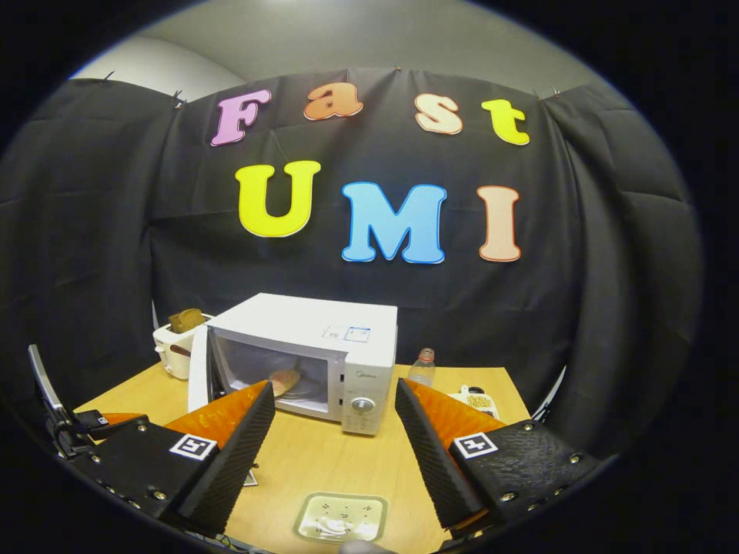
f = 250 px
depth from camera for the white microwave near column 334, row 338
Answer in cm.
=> 46.6cm
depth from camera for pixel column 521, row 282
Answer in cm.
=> 79.7cm
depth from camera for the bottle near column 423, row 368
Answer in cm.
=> 49.2cm
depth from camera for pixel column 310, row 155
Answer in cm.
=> 78.1cm
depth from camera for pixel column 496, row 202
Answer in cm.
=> 77.1cm
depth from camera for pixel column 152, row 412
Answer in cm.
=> 34.3cm
